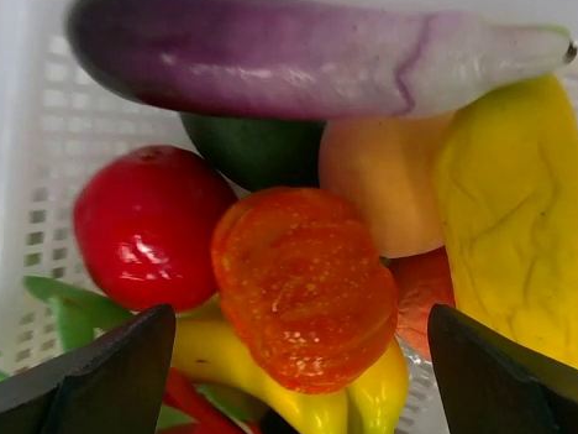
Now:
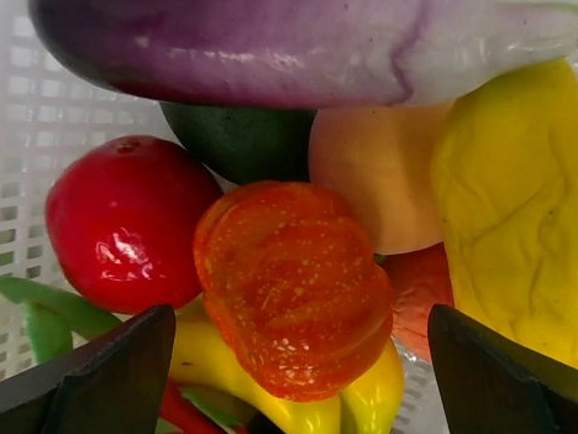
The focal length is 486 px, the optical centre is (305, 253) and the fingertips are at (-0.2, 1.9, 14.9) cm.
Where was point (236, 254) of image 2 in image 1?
[252, 252]
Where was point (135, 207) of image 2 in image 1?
[157, 210]
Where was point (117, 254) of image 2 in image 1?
[139, 254]
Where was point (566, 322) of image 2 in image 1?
[559, 317]
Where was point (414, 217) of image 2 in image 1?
[417, 221]
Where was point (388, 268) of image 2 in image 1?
[393, 270]
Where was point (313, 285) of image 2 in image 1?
[323, 281]
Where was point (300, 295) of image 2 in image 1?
[311, 291]
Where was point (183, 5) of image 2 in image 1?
[206, 26]
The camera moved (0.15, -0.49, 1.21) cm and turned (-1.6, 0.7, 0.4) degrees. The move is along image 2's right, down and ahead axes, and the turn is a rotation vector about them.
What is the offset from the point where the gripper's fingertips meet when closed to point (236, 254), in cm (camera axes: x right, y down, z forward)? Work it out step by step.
In image 1: (252, 252)
Lens distortion: small
With the camera's turn undone = (252, 252) rotated by (1.6, -0.7, -0.4) degrees = (246, 239)
Shift in y = 239 - 254 = -15 px
Pixels from centre = 239 - 253 = -14 px
Depth = (focal length × move down - pixels from centre × move ahead) / shift = (486 × (-0.49) - (-14) × 1.21) / (-15) = (-238.14 - (-16.94)) / (-15) = -221.2 / (-15) = 14.7 cm
Right of the camera = (x - centre x) × depth / focal length = (236 - 305) × 14.7 / 486 = -2.1 cm
Down from the camera = (y - centre y) × depth / focal length = (254 - 253) × 14.7 / 486 = 0.0 cm
Offset = (right, down, depth) - fingertips = (-2.1, 0.0, 14.7) - (-0.2, 1.9, 14.9) = (-1.9, -1.9, -0.2) cm
Between the fingers? maybe
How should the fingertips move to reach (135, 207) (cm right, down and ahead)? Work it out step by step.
In image 1: (157, 210)
Lens distortion: small
With the camera's turn undone = (157, 210) rotated by (1.6, -0.7, -0.4) degrees = (150, 197)
Shift in x = 150 - 135 = 15 px
Pixels from centre = 150 - 305 = -155 px
Depth = (focal length × move right - pixels from centre × move ahead) / shift = (486 × 0.15 - (-155) × 1.21) / 15 = (72.9 - (-187.55)) / 15 = 260.45 / 15 = 17.4 cm
Right of the camera = (x - centre x) × depth / focal length = (135 - 305) × 17.4 / 486 = -6.1 cm
Down from the camera = (y - centre y) × depth / focal length = (207 - 253) × 17.4 / 486 = -1.6 cm
Offset = (right, down, depth) - fingertips = (-6.1, -1.6, 17.4) - (-0.2, 1.9, 14.9) = (-5.9, -3.5, 2.5) cm
Between the fingers? no
